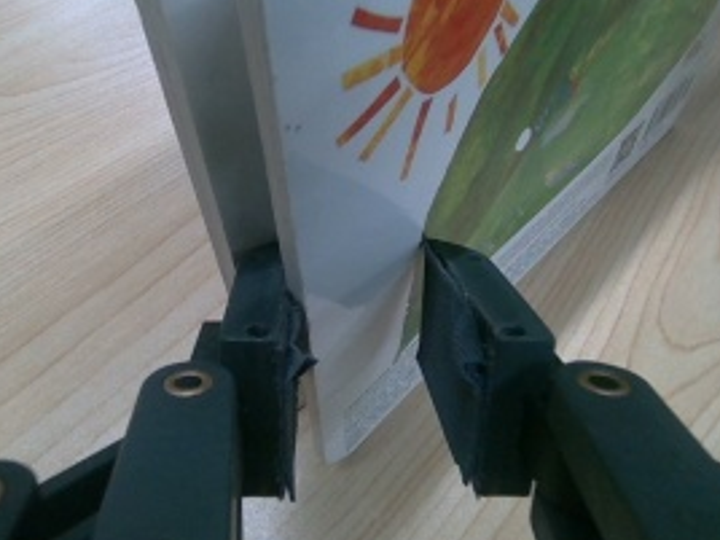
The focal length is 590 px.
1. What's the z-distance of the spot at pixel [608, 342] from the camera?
Roughly 0.170 meters from the viewpoint.
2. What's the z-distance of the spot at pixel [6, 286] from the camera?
Roughly 0.165 meters from the viewpoint.
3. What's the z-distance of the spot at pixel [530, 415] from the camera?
Roughly 0.073 meters from the viewpoint.
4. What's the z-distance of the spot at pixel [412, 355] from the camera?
Roughly 0.135 meters from the viewpoint.
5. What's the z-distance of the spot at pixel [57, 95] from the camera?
Roughly 0.214 meters from the viewpoint.
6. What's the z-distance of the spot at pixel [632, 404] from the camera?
Roughly 0.065 meters from the viewpoint.
